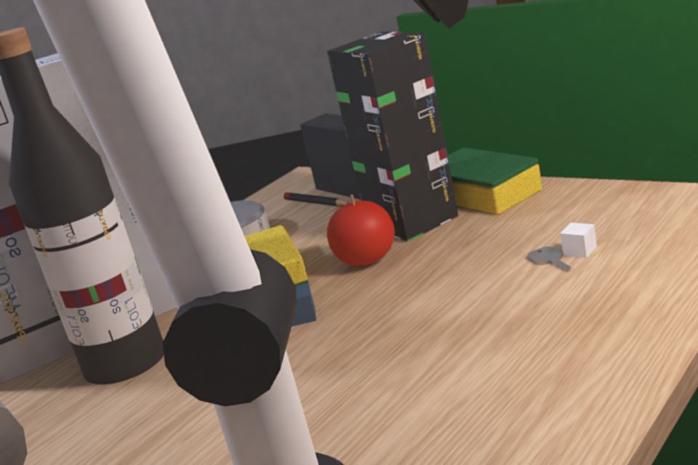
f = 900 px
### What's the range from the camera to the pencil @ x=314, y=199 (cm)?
107.3 centimetres

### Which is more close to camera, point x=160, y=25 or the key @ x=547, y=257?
the key @ x=547, y=257

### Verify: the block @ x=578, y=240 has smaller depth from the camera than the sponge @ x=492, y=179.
yes

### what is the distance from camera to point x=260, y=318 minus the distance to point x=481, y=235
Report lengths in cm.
-43.9 centimetres

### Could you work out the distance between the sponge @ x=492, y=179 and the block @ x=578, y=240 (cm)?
14.9 centimetres

